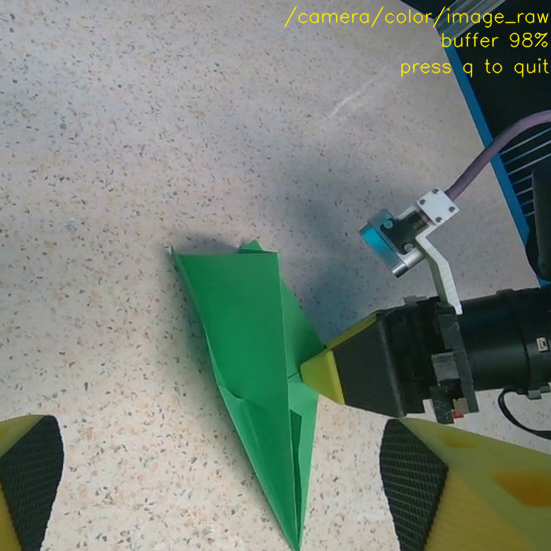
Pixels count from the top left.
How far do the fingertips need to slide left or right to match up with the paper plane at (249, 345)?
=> Right 0.017 m
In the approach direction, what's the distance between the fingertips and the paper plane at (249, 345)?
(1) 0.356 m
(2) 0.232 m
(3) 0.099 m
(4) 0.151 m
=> 4
